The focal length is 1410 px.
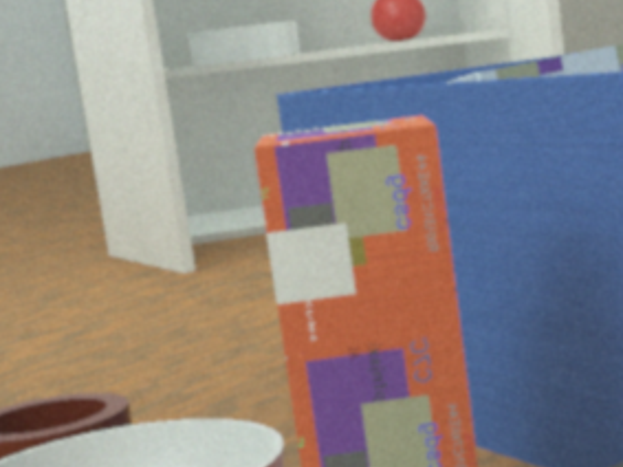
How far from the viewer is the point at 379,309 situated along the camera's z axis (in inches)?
22.61

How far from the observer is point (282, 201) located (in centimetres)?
56.9

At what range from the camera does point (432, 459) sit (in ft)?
1.91

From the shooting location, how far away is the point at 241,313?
1.41 meters

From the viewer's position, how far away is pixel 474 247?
808 mm

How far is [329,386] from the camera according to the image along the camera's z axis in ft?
1.90

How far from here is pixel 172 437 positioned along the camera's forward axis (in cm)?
76.9
